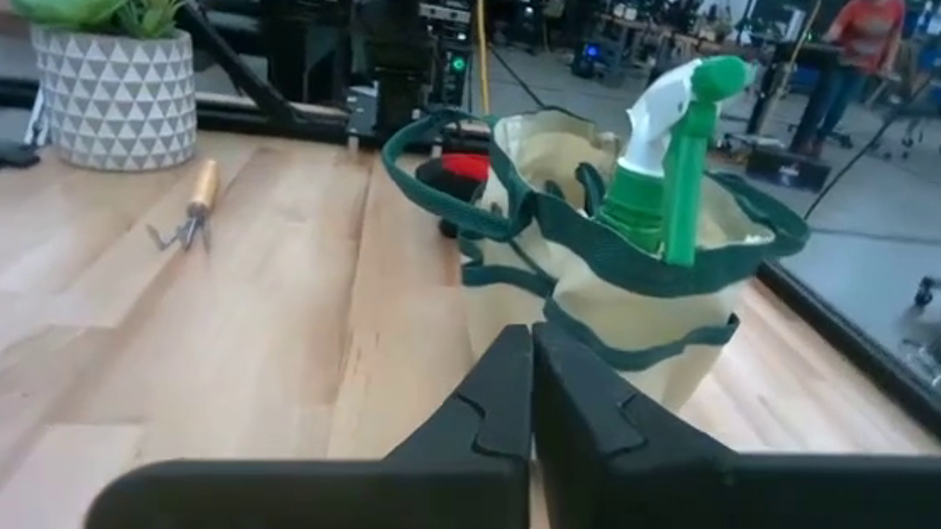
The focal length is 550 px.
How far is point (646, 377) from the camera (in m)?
0.25
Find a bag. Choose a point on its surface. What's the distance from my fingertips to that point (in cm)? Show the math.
Where the fingertips would meet: pixel (533, 345), depth ≈ 10.9 cm
Bag: pixel (553, 268), depth ≈ 25.0 cm
Ahead = object depth - fingertip depth = 25.0 - 10.9 = 14.1 cm
Right of the fingertips ≈ 2.3 cm
Down from the fingertips ≈ -1.1 cm
Distance = √(ahead² + right² + down²) = √(14.1² + 2.3² + (-1.1)²) = 14.3 cm
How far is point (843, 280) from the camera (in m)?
2.72
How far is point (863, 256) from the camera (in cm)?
303.0
